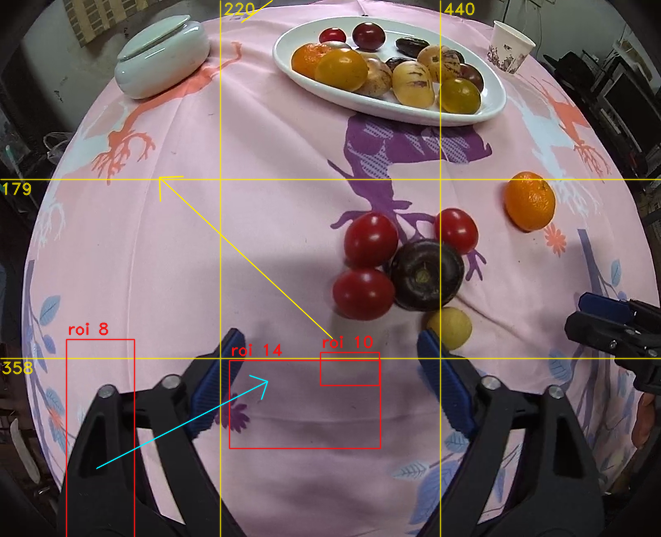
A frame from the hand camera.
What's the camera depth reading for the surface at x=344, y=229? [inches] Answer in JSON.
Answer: {"estimate_in": 6.3}
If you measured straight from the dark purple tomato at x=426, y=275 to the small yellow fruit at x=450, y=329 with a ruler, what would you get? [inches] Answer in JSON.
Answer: {"estimate_in": 1.3}
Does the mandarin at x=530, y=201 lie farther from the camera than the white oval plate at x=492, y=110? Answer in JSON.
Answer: {"estimate": false}
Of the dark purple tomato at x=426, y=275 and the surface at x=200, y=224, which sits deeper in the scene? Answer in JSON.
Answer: {"estimate": "surface at x=200, y=224"}
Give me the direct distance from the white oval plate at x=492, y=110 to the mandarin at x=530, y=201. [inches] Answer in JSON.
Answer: {"estimate_in": 3.8}
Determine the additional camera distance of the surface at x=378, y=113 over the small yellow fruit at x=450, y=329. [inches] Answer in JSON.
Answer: {"estimate_in": 1.9}
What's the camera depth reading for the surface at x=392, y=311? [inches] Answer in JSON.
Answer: {"estimate_in": 5.7}
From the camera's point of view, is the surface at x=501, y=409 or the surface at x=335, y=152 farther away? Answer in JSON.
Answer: {"estimate": "surface at x=335, y=152"}
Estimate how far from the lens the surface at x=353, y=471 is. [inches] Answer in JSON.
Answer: {"estimate_in": 4.4}
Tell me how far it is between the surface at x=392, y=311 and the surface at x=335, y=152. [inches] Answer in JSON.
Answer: {"estimate_in": 4.7}
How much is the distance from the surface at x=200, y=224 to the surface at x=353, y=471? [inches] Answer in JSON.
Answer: {"estimate_in": 7.4}
